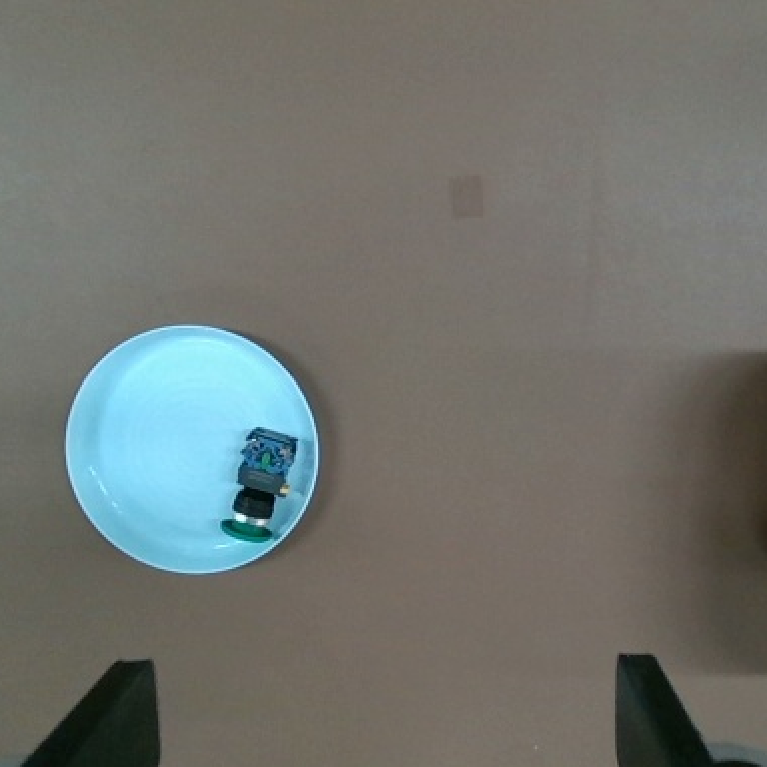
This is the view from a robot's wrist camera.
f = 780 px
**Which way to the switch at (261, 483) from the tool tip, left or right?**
Left.

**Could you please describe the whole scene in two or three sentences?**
A round, light blue plate sits on a plain brown surface, with a small push-button switch lying on it towards its lower right edge. Two dark gripper fingers reach in from the bottom corners of the photo. A dark shadow falls across the surface at the right edge.

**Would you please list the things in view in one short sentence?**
There is a plate, a push-button switch and two gripper fingers on or above a plain surface.

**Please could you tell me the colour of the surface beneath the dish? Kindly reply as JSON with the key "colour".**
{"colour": "brown"}

